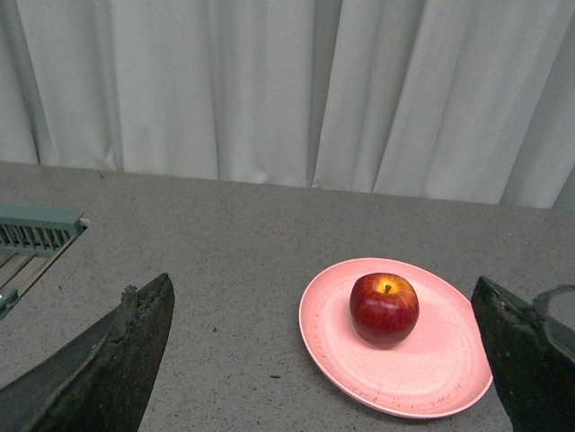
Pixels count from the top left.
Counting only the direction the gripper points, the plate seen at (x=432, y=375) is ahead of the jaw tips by 177 mm.
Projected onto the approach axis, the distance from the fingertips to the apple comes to 211 mm.
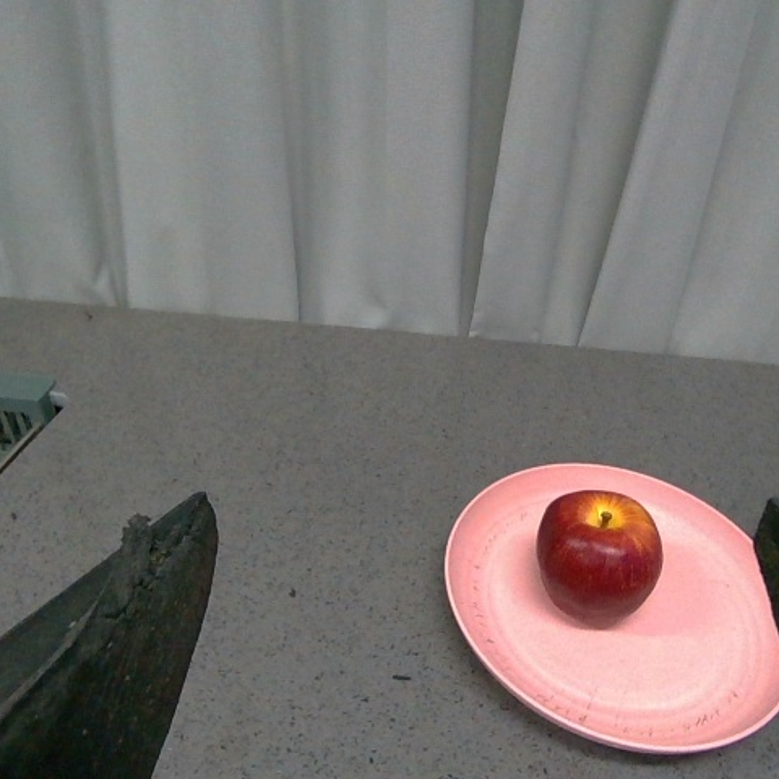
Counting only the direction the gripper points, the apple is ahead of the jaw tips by 208 mm.
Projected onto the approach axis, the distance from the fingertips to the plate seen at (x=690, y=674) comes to 178 mm.
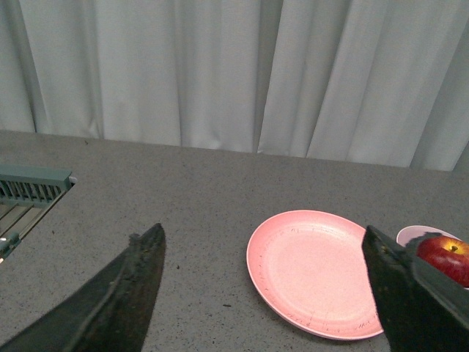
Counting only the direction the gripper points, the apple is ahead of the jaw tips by 216 mm.
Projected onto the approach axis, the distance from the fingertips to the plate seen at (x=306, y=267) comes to 241 mm.
